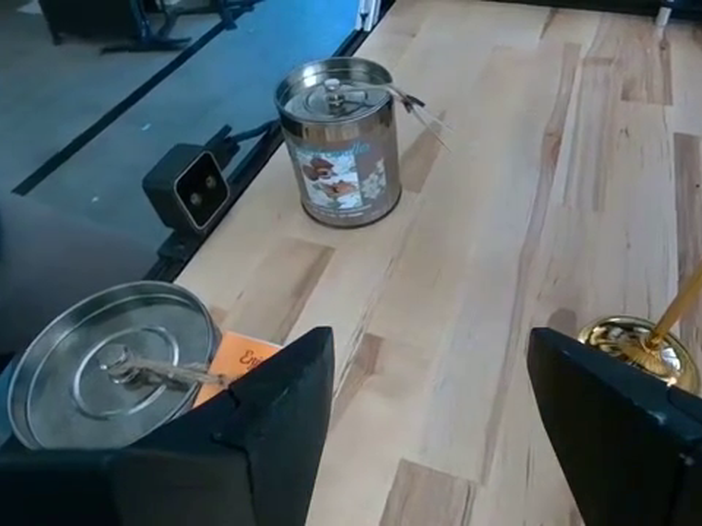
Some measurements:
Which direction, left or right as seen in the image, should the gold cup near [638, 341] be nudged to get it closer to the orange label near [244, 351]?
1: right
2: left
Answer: 2
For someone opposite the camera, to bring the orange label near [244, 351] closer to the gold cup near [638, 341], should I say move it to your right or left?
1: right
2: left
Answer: 2
